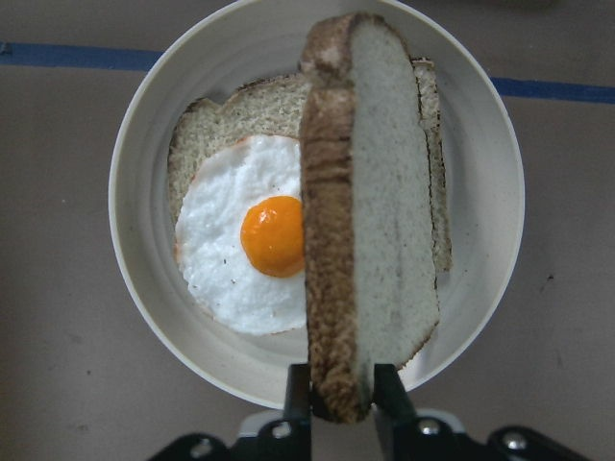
To aim directly at the fried egg located at column 240, row 223, the end effector must shift, in its own camera frame, up.
For alignment with the fried egg located at column 240, row 223, the direction of travel is left.
To center the round off-white plate located at column 251, row 40 on the tool axis, the gripper moves four centimetres to the left and fourteen centimetres up.
